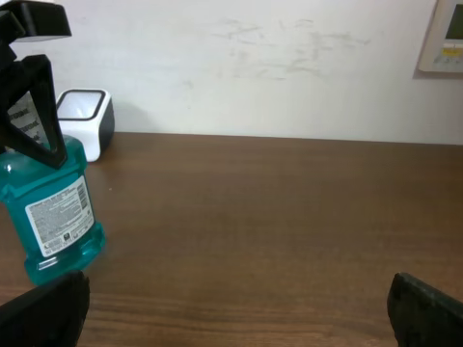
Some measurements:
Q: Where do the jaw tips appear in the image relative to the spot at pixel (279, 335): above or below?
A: In the image, the jaw tips are above the spot at pixel (279, 335).
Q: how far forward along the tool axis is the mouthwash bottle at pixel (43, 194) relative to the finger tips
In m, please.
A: 0.152 metres along the approach axis.
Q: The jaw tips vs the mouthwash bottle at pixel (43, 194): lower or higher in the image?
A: The jaw tips are lower in the image.
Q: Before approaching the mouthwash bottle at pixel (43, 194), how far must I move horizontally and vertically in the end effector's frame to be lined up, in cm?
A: It's 16.0 centimetres to the left and 5.1 centimetres down.
